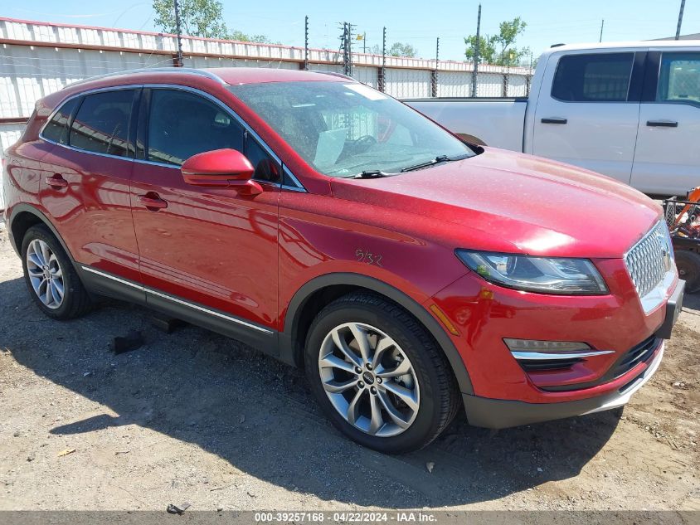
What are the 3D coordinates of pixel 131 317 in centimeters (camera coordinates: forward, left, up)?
(483, 185, -46)

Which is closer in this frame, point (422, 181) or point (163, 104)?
point (422, 181)

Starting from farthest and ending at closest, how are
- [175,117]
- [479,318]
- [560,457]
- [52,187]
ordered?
[52,187] > [175,117] > [560,457] > [479,318]

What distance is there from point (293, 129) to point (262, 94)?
0.39 metres

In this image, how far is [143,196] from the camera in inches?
143

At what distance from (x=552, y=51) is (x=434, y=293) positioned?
17.0ft

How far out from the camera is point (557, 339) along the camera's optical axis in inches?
95.0

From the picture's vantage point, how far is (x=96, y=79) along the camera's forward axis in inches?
172

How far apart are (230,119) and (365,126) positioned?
2.82 feet

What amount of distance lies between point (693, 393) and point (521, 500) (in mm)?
1524

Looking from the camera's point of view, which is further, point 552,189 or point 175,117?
point 175,117

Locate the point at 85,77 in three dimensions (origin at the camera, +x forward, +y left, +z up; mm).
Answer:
(8763, 4062, 2835)

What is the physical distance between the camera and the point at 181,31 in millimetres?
9076

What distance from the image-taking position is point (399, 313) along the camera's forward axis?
8.77 ft

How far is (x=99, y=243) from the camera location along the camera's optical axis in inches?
162

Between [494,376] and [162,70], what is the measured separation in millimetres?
2969

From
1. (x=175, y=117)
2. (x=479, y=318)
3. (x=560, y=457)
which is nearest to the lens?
(x=479, y=318)

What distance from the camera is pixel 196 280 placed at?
3.52 meters

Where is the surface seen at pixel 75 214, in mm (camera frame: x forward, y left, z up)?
(4186, 2013, 352)

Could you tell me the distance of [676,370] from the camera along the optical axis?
3.69 metres

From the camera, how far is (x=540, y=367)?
8.09 feet

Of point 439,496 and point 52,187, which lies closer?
point 439,496

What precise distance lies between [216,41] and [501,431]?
31.2 feet
